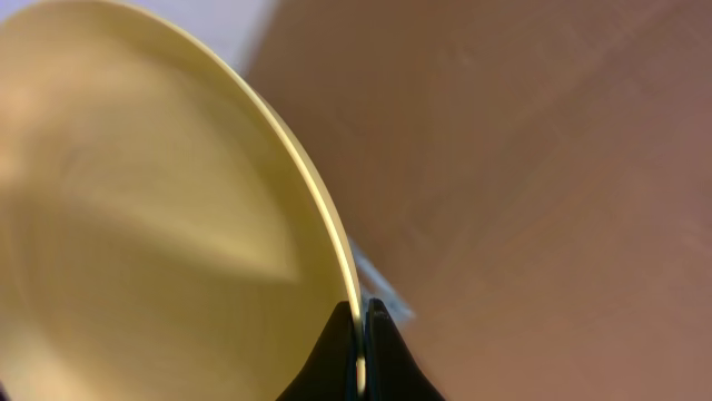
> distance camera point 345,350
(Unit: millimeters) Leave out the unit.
67
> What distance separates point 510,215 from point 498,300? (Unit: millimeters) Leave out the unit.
131
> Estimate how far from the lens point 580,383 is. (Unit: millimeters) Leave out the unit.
495
